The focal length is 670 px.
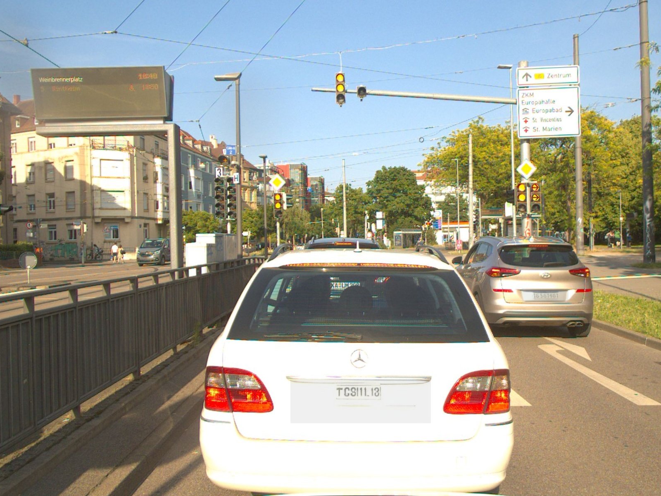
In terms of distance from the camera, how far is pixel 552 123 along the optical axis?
18.7 meters

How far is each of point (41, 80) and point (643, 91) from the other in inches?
1091

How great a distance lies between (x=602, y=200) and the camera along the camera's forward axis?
68163mm

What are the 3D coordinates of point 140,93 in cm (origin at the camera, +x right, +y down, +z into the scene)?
(-238, -184, 847)

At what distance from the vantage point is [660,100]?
22497mm

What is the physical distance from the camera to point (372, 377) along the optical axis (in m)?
3.28

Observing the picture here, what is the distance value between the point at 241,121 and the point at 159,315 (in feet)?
23.9

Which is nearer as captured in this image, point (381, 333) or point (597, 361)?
point (381, 333)

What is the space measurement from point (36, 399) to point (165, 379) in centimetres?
241

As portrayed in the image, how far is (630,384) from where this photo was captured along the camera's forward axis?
24.0ft

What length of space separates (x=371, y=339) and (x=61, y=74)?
22.2 feet

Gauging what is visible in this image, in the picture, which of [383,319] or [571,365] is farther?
[571,365]

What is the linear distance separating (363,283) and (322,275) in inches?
9.6

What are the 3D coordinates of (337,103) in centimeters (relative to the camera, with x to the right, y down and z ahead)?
(20, -390, 1887)

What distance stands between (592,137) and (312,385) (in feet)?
162

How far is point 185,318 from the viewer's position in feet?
27.6

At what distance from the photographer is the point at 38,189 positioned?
77.9 meters

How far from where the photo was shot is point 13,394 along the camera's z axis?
4075 mm

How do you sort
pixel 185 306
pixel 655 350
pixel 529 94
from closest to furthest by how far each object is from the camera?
pixel 185 306 < pixel 655 350 < pixel 529 94

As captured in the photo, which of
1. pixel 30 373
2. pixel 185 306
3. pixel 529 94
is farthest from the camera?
pixel 529 94

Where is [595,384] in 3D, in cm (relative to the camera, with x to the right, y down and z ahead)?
(296, 145, 732)

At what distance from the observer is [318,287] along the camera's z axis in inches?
155

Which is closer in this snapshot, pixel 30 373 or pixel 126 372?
pixel 30 373
